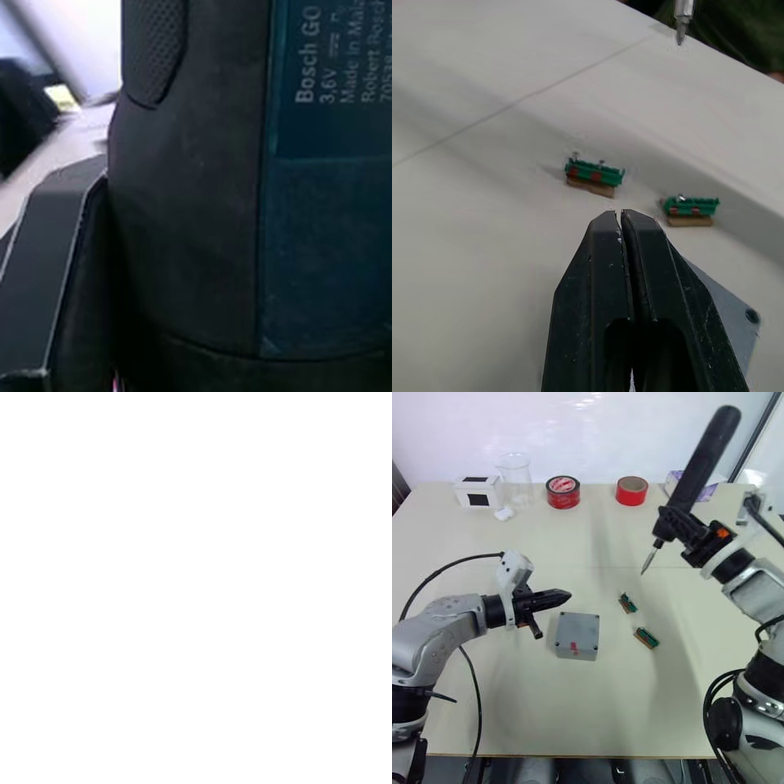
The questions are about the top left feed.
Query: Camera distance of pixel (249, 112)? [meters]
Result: About 0.06 metres.
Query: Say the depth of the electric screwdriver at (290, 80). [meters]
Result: About 0.06 metres.
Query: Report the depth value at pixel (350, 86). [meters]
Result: About 0.06 metres.
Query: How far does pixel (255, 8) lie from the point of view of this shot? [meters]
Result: About 0.06 metres.
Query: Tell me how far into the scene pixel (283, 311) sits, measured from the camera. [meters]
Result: About 0.07 metres.
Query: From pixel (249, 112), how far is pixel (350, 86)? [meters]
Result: About 0.01 metres.
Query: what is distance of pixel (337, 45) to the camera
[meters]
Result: About 0.06 metres.
